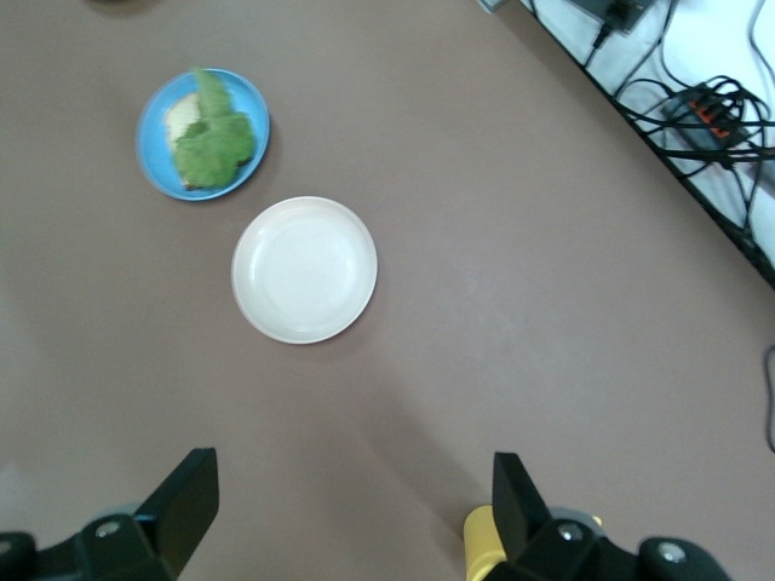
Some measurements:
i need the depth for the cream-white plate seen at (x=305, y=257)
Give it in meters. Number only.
0.646
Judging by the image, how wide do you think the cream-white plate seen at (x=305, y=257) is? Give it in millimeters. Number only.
201
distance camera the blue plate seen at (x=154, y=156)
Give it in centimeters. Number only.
68.6
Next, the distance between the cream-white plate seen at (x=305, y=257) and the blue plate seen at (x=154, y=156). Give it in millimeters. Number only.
279
